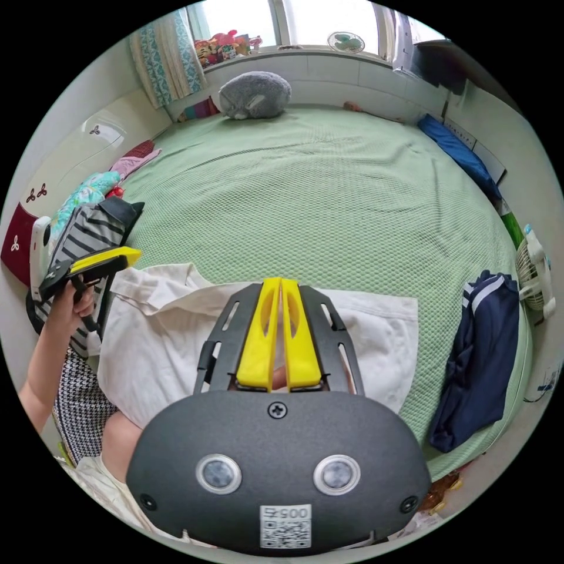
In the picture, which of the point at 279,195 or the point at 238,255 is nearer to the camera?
the point at 238,255

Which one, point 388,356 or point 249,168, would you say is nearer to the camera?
point 388,356

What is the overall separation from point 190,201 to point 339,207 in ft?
1.202

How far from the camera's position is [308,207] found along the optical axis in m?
0.297

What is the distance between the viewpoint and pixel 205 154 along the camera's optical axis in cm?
47.9

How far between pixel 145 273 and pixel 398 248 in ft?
1.650

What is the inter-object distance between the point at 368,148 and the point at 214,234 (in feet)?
1.890

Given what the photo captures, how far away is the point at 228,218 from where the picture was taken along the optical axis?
1.053 feet

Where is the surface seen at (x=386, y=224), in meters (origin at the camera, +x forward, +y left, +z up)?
(0.260, -0.191, 0.113)

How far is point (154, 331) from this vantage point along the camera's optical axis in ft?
0.788

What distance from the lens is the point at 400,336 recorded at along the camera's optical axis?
18.4 centimetres

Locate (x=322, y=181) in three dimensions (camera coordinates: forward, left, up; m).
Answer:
(0.326, -0.087, 0.237)

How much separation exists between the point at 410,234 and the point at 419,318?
0.510ft

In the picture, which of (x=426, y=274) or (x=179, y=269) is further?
(x=179, y=269)

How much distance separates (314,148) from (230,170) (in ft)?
0.909

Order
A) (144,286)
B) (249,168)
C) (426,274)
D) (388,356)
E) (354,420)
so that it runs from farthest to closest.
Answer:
(249,168) > (144,286) > (426,274) > (388,356) > (354,420)

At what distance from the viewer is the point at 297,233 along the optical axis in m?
0.275

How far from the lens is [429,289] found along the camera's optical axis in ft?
0.682

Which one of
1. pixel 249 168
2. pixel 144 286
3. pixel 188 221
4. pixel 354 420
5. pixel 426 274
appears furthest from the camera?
pixel 249 168

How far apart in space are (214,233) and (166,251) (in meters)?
0.127

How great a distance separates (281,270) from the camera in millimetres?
251

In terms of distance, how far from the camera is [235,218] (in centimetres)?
31.8

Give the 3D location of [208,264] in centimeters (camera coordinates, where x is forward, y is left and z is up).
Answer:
(27.7, 13.7, 3.7)
